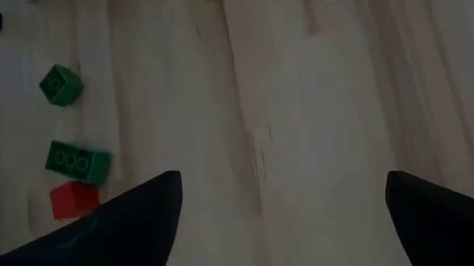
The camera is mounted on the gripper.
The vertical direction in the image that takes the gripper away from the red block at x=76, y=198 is up.
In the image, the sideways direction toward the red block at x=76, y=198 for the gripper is left.
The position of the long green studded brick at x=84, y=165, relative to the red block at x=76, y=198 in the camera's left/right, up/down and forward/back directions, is 0.1 inches right, 1.2 inches up and 0.4 inches forward.
